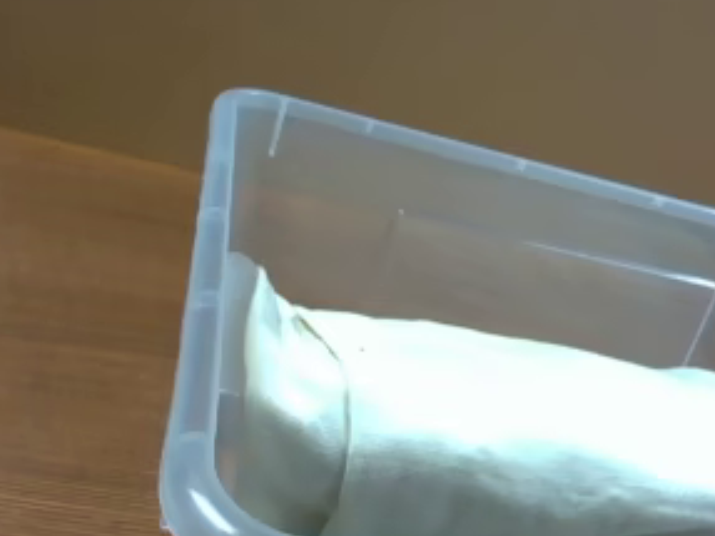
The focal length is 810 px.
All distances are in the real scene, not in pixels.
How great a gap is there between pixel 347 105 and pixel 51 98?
0.21m

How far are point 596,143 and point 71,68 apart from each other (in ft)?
1.28

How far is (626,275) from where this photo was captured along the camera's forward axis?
437 millimetres

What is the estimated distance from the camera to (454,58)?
58.2cm

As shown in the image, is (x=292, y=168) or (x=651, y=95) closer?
(x=292, y=168)

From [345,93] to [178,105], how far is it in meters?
0.12

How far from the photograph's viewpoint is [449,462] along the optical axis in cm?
24.9

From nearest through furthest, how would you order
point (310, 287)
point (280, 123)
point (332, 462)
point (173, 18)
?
point (332, 462)
point (280, 123)
point (310, 287)
point (173, 18)

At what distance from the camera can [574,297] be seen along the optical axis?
1.445ft

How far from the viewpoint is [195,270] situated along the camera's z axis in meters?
0.22

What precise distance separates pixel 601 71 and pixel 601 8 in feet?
0.15

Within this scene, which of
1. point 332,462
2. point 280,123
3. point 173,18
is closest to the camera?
point 332,462

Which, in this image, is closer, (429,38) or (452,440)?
(452,440)

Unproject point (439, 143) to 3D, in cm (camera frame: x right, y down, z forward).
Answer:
(3.9, -6.0, 39.2)

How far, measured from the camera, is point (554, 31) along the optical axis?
57.8 cm

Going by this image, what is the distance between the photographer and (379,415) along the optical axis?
249 mm

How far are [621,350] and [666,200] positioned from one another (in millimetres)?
92

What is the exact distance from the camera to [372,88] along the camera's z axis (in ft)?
1.93

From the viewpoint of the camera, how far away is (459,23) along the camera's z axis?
569 mm

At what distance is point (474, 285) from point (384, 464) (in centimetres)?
19.8

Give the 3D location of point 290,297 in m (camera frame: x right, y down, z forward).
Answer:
(-0.035, 0.016, 0.418)

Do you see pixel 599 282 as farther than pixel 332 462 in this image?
Yes

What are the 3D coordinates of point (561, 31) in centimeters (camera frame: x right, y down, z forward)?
(14.4, -16.7, 57.8)
